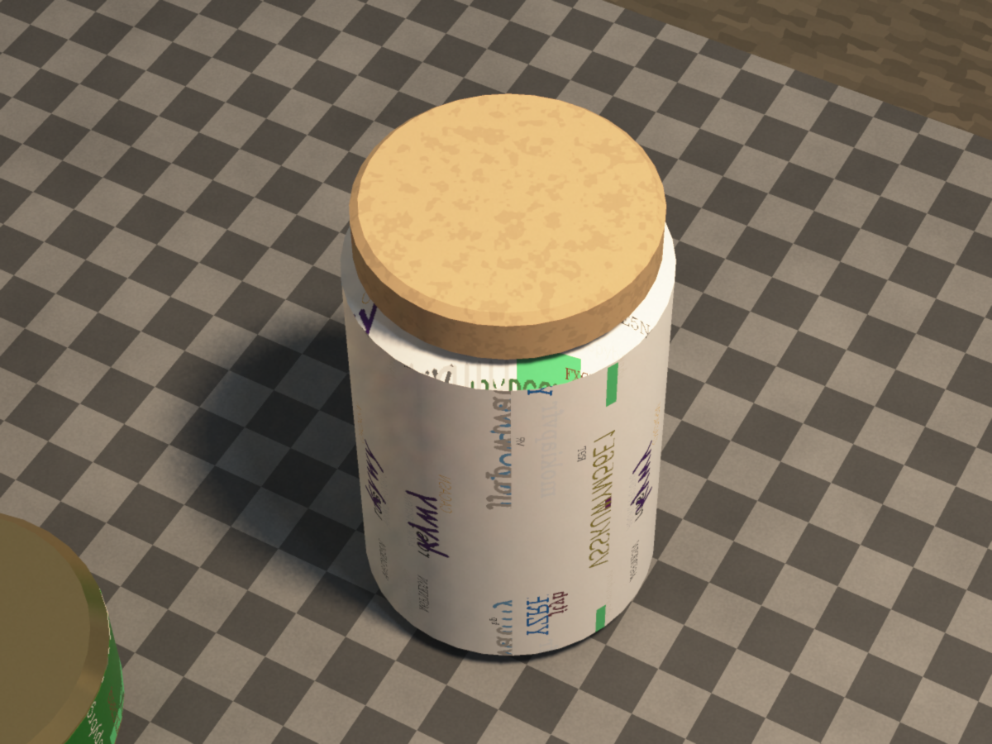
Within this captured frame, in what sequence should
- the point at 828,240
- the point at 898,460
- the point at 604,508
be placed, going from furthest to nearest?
1. the point at 828,240
2. the point at 898,460
3. the point at 604,508

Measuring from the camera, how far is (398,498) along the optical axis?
54.2 cm

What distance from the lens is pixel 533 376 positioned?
49.3 cm

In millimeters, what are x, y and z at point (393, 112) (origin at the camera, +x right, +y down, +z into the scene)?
(-32, -80, 707)

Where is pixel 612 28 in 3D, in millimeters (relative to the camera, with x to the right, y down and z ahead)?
(37, -110, 730)

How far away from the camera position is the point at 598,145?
0.51 meters

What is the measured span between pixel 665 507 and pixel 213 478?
0.12 metres

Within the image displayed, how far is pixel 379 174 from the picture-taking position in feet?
1.66

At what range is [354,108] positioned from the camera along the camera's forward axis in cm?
70.8

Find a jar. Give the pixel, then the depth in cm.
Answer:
(508, 369), 49.2 cm

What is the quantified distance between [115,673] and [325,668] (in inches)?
2.15

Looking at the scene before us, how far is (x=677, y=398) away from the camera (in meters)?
0.64

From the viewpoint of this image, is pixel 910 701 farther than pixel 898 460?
No

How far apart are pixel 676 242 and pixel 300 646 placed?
6.80 inches

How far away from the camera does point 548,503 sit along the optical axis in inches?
20.76

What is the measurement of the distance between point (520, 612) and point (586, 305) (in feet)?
0.35

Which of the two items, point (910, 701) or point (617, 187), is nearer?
point (617, 187)

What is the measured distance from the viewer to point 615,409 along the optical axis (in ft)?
1.68
